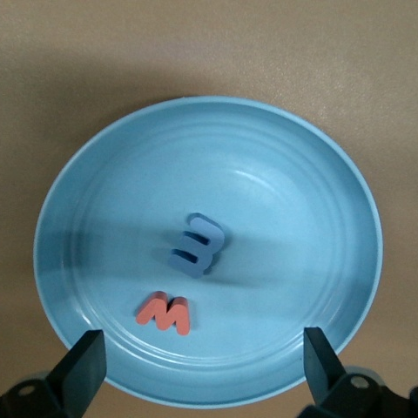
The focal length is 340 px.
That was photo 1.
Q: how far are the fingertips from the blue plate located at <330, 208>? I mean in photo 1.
The gap between the jaw tips and the blue plate located at <330, 208> is about 10.3 cm.
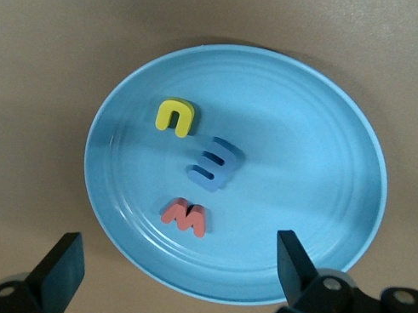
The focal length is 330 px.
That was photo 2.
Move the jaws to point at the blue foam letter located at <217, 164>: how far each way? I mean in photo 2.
Aligning the claw with the blue foam letter located at <217, 164> in the gripper frame takes 2.1 cm to the right and 2.0 cm up.
